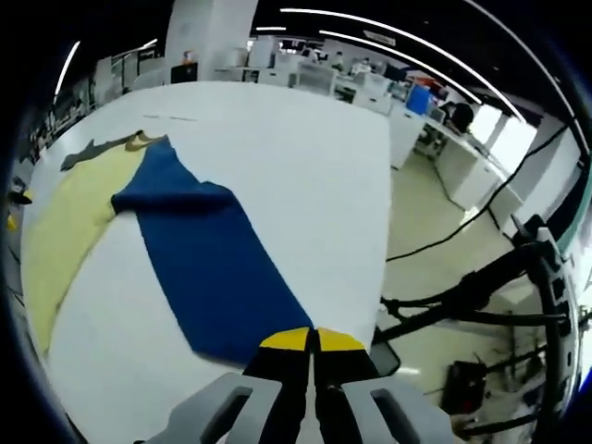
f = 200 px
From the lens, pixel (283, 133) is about thirty-six centimetres away.
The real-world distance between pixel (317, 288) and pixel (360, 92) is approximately two hundred twenty-one centimetres.
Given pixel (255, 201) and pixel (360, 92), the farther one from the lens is pixel (360, 92).
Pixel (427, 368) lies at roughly eighty-six centimetres from the camera.
